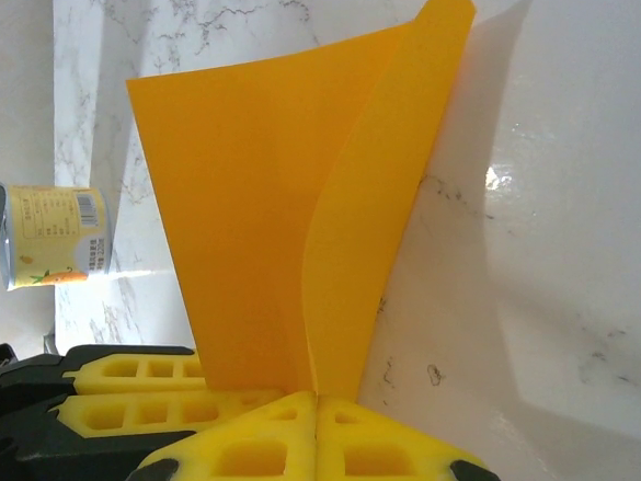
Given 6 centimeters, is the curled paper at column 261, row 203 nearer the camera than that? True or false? false
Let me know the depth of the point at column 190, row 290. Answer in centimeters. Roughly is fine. 12 centimeters
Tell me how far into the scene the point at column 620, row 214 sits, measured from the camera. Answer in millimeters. 76 millimeters
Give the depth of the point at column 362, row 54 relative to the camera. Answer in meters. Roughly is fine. 0.11 meters
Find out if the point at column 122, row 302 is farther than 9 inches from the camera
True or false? true
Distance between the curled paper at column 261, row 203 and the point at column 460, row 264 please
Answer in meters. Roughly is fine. 0.05 meters
